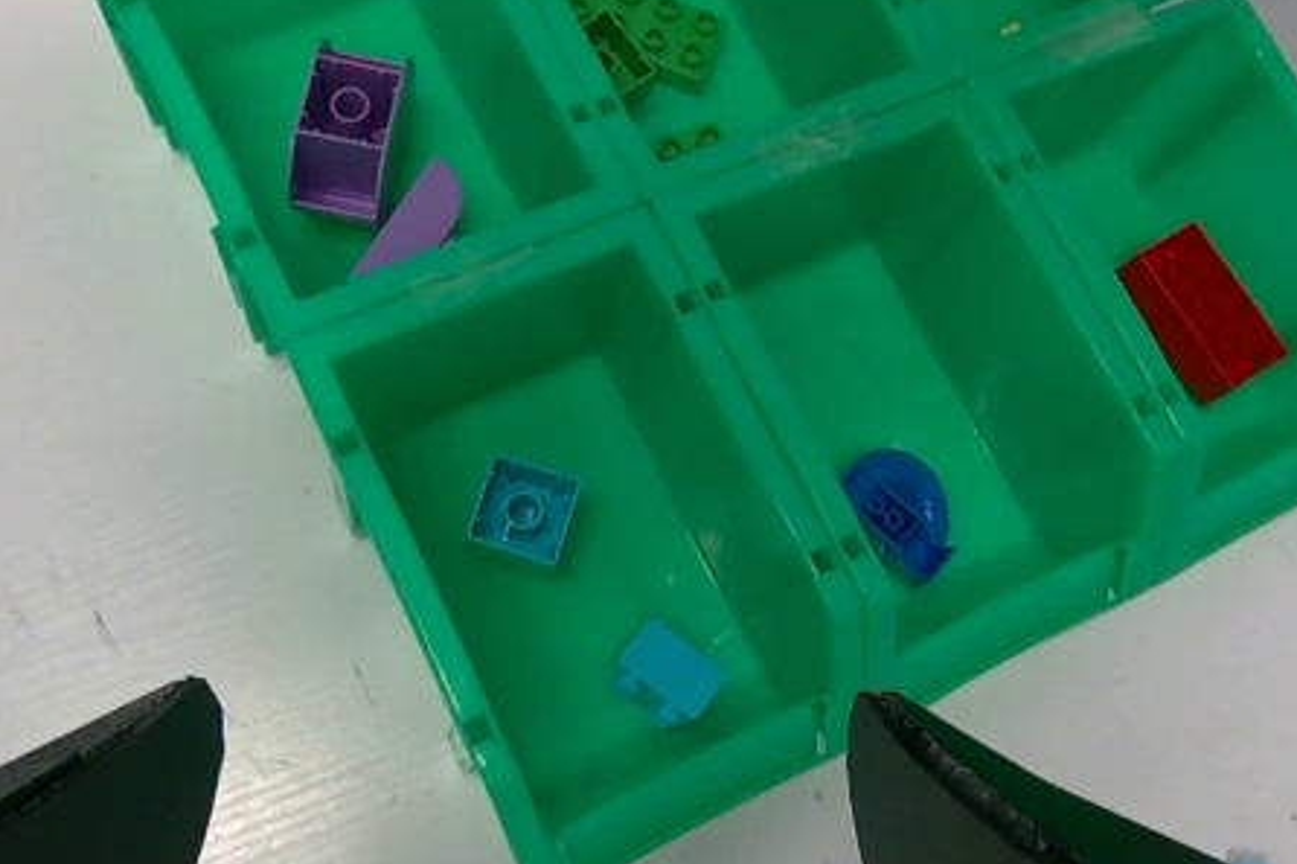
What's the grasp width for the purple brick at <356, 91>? Around 3.1 cm, I'd say.
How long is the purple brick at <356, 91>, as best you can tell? I make the purple brick at <356, 91> about 5.4 cm.
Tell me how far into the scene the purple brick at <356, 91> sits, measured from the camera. I'd estimate 38.8 cm.
